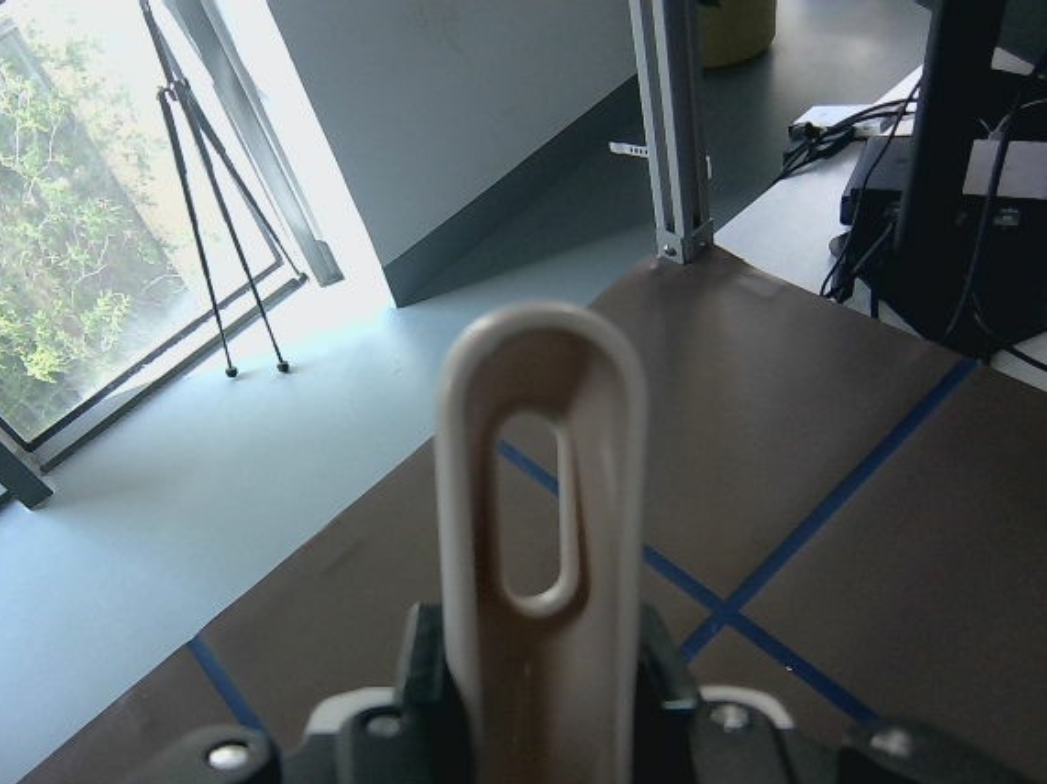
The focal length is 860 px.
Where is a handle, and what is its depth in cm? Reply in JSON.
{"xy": [543, 664], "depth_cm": 14.6}
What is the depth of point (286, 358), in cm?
200.3
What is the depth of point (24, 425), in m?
1.99
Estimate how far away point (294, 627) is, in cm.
54.7
